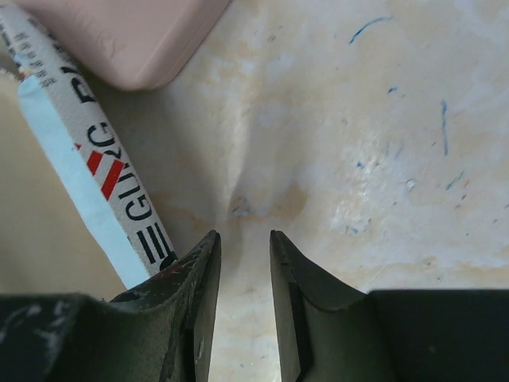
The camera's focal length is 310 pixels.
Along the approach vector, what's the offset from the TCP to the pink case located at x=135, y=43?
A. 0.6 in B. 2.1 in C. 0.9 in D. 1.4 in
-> D. 1.4 in
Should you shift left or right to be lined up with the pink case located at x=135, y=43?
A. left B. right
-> A. left
